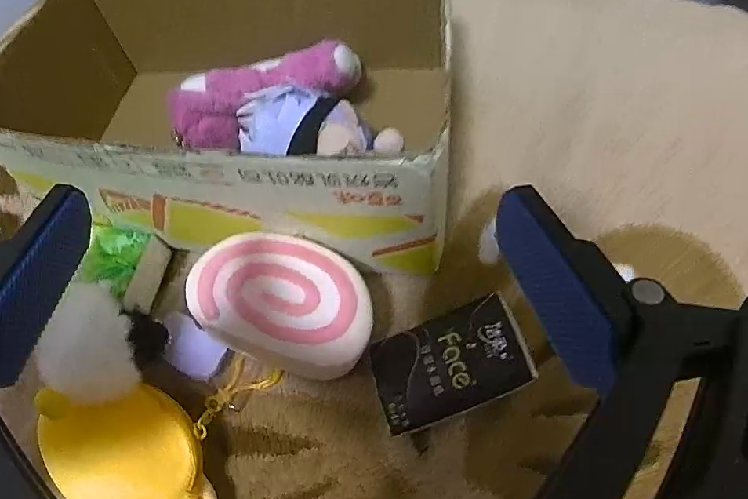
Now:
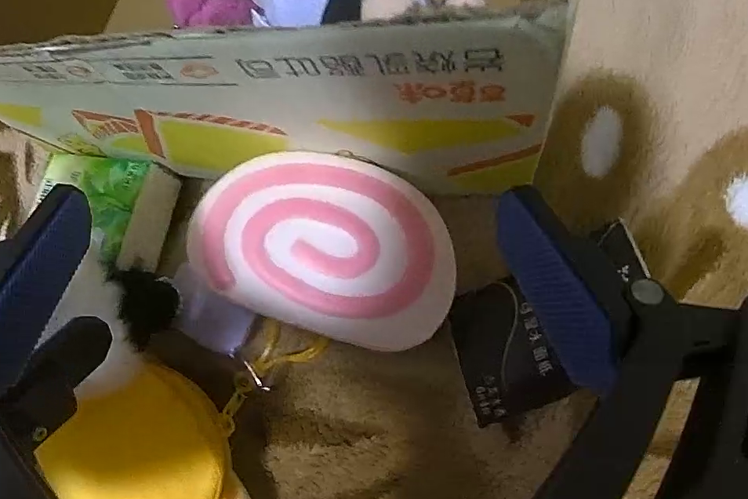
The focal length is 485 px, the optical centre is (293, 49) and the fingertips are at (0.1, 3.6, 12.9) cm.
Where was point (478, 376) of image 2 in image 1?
[390, 396]
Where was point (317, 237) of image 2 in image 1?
[278, 289]
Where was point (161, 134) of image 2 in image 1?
[168, 213]
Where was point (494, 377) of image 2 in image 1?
[401, 396]
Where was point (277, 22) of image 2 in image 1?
[259, 143]
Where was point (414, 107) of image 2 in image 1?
[345, 207]
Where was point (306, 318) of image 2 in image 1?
[268, 342]
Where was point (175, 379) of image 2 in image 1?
[161, 396]
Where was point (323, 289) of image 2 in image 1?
[281, 325]
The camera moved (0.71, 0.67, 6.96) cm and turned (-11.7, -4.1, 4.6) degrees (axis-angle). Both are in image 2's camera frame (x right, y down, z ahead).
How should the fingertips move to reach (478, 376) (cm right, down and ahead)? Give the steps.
Match in image 1: (390, 396)
Lens distortion: too large to triangulate
Depth by eye: about 11.5 cm
Right of the camera: about 5.6 cm
Down from the camera: about 10.0 cm
Offset = (right, down, depth) - fingertips = (5.6, 10.0, 11.5) - (0.1, 3.6, 12.9) = (5.5, 6.4, -1.4) cm
Between the fingers? no
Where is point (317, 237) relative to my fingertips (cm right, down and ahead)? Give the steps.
Match in image 1: (278, 289)
Lens distortion: too large to triangulate
Depth by eye: about 12.8 cm
Right of the camera: about 0.7 cm
Down from the camera: about 5.2 cm
Offset = (right, down, depth) - fingertips = (0.7, 5.2, 12.8) - (0.1, 3.6, 12.9) = (0.6, 1.6, -0.1) cm
Between the fingers? maybe
